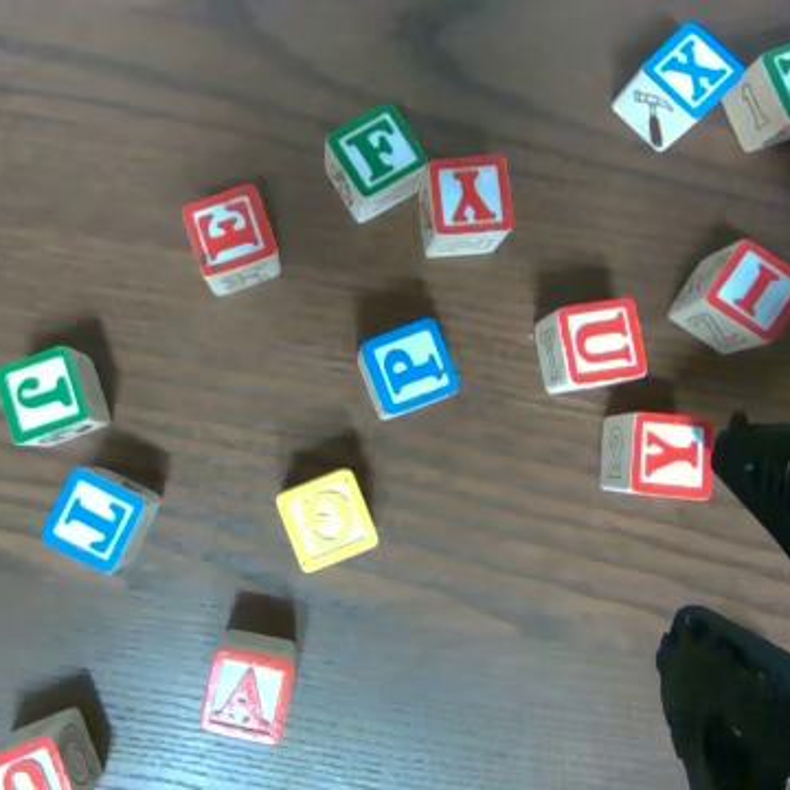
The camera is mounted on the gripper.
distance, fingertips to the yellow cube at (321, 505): 16.7 cm
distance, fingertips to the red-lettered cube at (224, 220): 20.6 cm
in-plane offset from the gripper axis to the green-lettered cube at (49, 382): 9.7 cm to the left; 4.0 cm down
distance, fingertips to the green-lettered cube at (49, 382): 20.0 cm
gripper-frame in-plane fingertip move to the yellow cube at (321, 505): 0.5 cm to the right; 7.9 cm down
